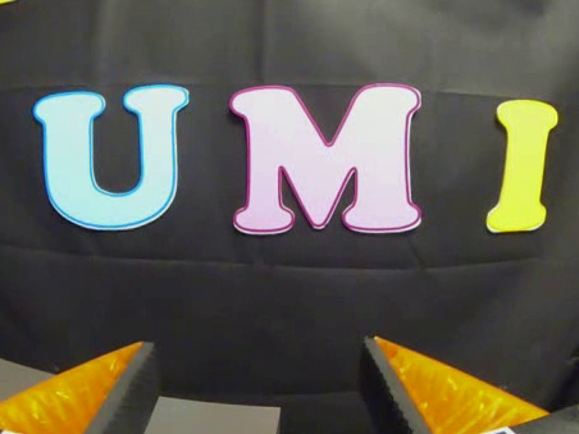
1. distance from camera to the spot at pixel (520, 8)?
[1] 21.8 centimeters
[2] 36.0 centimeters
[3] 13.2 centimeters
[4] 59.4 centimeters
[4] 59.4 centimeters
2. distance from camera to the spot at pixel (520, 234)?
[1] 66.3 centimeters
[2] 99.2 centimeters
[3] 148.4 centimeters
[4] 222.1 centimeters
[1] 66.3 centimeters
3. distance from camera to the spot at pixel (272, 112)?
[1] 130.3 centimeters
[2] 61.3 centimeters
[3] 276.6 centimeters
[2] 61.3 centimeters
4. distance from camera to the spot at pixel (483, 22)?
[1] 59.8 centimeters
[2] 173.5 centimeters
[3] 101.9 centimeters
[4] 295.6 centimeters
[1] 59.8 centimeters
